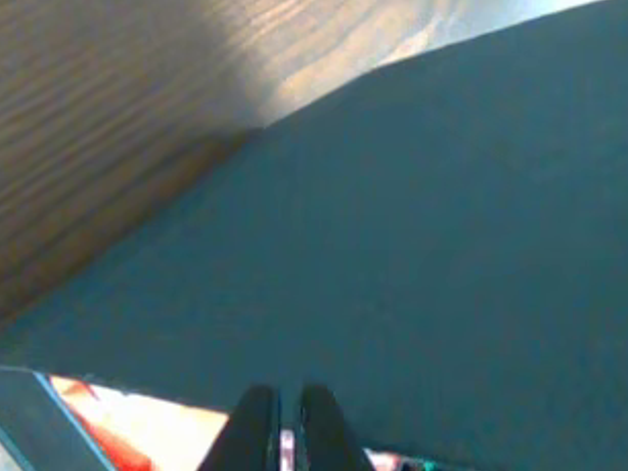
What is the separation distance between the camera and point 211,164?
1.115ft

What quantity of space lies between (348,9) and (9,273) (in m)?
0.277

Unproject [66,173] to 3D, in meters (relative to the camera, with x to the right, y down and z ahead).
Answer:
(-0.110, -0.028, 0.288)

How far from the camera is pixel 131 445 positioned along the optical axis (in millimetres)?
205

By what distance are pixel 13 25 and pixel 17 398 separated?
0.538ft

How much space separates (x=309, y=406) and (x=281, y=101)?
1.019ft

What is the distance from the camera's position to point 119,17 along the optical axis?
318 mm

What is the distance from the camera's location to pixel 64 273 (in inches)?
11.06

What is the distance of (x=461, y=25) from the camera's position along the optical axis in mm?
517

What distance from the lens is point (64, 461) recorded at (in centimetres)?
22.4

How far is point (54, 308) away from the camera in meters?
0.249

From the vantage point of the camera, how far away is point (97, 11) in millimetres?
311

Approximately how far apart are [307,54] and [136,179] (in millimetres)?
147

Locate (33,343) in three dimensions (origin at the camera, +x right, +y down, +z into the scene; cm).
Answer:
(-9.4, 3.6, 22.1)

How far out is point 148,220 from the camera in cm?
30.9

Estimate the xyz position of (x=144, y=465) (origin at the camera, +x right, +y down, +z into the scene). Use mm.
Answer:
(-52, 70, 207)
